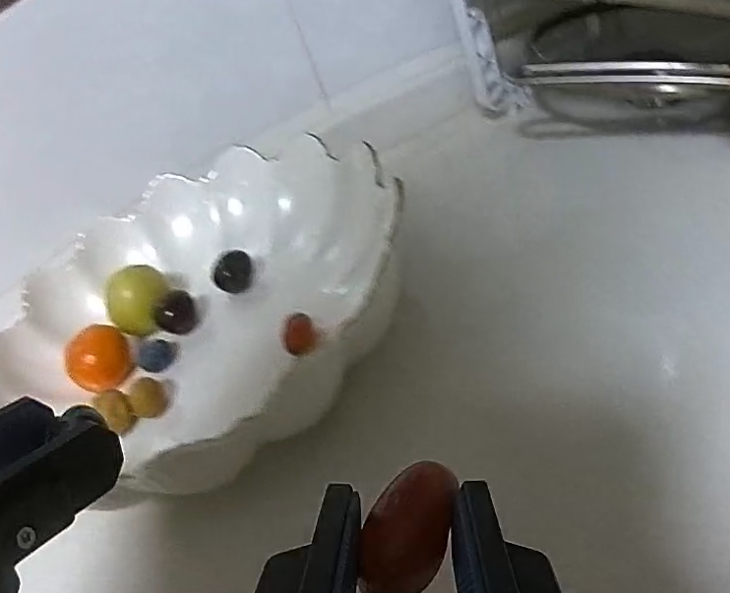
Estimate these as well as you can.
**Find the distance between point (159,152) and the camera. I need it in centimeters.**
44.8 cm

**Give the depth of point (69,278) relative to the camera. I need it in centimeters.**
41.1 cm

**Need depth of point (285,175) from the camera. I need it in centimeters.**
41.5 cm

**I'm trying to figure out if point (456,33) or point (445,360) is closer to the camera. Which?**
point (445,360)

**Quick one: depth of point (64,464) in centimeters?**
12.6 cm

